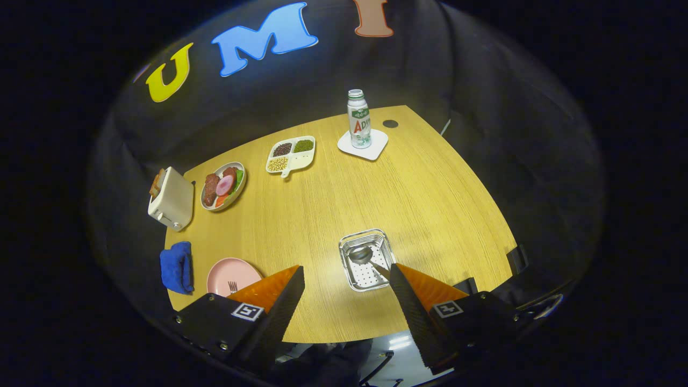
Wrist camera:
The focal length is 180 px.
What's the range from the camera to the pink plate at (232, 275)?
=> approx. 32.5 centimeters
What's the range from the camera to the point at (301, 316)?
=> approx. 27.6 centimeters
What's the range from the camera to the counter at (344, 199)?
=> approx. 42.3 centimeters
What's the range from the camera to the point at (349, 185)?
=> approx. 44.5 centimeters
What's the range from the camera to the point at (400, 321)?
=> approx. 24.9 centimeters
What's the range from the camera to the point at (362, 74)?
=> approx. 48.7 centimeters
